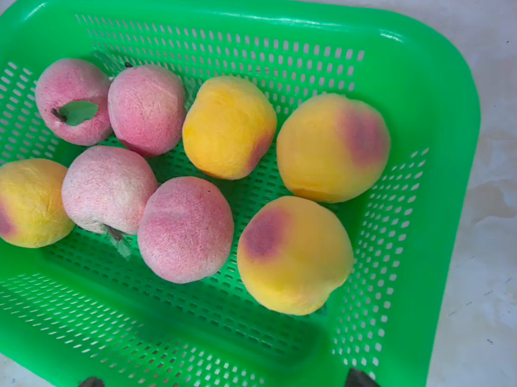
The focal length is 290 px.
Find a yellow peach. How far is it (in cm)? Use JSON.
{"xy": [293, 250], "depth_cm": 18.2}
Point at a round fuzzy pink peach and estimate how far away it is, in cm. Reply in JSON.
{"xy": [72, 80], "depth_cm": 26.3}
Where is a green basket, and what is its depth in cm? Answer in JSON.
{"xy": [223, 376], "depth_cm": 21.6}
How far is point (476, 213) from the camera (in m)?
0.234
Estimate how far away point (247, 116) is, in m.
0.223
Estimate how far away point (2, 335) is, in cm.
19.5
